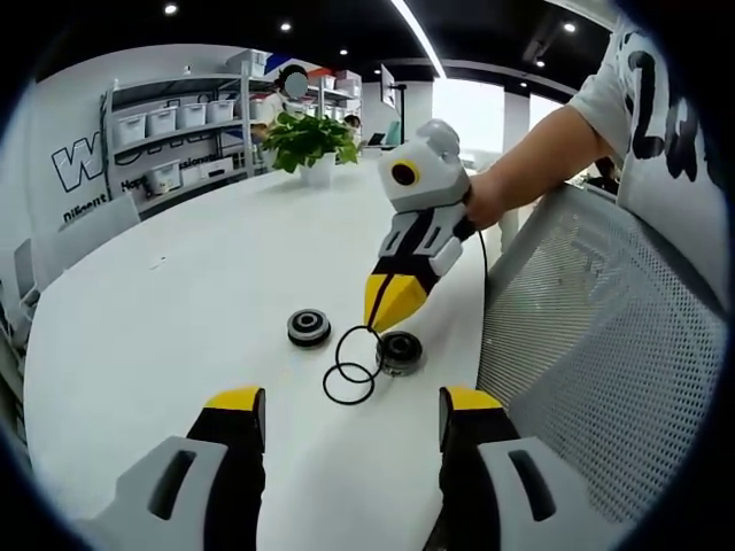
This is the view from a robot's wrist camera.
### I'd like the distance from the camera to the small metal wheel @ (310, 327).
Looks like 8.9 in.

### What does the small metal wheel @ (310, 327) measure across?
roughly 1.7 in

